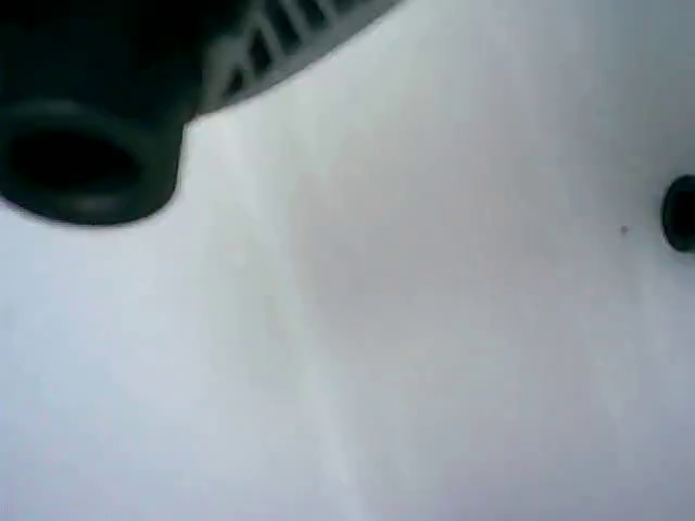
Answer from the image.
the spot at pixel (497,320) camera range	0.233 m
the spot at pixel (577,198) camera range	0.231 m
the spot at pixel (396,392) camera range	0.237 m
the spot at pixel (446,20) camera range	0.234 m
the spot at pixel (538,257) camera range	0.232 m
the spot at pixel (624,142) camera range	0.229 m
